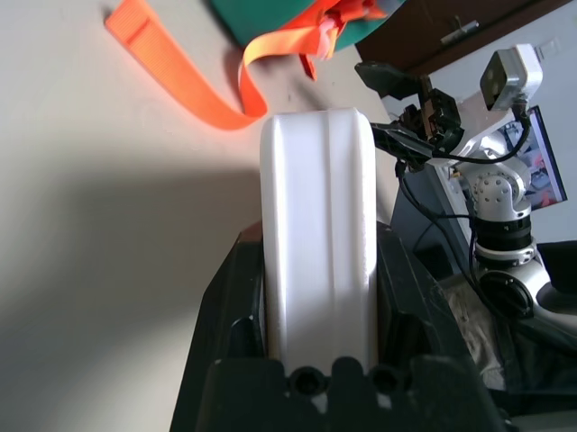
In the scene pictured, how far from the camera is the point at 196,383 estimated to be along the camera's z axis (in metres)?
0.067

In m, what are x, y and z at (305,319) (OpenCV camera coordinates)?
(0.004, 0.027, 0.094)

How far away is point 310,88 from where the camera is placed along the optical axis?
1.428 ft

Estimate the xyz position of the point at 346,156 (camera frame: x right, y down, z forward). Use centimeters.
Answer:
(1.5, -1.6, 9.3)

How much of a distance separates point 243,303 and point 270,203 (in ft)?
0.089

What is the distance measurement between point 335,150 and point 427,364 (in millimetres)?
55

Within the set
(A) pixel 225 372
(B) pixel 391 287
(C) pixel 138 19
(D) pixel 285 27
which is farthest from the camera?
(D) pixel 285 27

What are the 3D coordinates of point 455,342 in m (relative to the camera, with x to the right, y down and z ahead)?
(0.034, 0.026, 0.073)

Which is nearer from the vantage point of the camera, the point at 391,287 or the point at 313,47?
the point at 391,287

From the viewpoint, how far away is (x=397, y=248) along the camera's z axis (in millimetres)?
103

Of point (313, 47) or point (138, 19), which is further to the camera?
point (313, 47)

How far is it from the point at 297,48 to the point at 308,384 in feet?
1.008

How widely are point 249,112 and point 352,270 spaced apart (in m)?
0.230

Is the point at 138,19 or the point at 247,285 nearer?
the point at 247,285

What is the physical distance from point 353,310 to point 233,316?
0.033m

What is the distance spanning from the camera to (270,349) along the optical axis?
95mm

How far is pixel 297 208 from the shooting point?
0.094 m

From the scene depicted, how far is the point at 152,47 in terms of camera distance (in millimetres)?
208

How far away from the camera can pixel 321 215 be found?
0.094 metres

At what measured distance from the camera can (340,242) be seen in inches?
3.69

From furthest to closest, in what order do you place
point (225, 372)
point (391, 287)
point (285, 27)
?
point (285, 27), point (391, 287), point (225, 372)

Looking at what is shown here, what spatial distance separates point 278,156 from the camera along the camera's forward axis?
0.094 metres

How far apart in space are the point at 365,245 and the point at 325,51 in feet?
0.902
